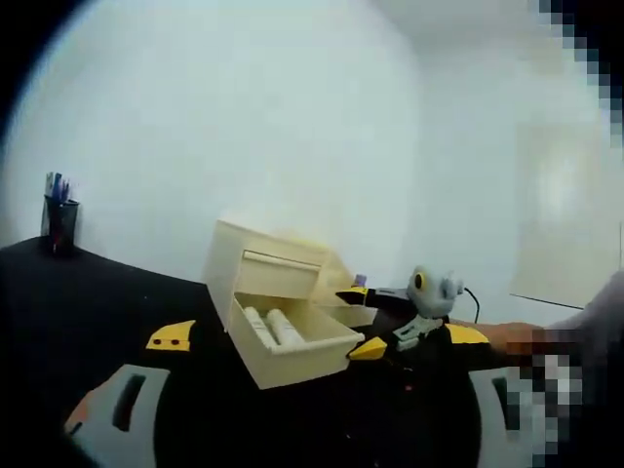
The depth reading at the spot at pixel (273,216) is 19.6 inches.
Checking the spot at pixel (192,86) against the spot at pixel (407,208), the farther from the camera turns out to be the spot at pixel (407,208).
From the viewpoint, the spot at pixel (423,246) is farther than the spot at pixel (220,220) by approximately 13.7 inches.
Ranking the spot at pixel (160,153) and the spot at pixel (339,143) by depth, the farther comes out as the spot at pixel (339,143).
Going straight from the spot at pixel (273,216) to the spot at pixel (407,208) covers 25.0 inches.
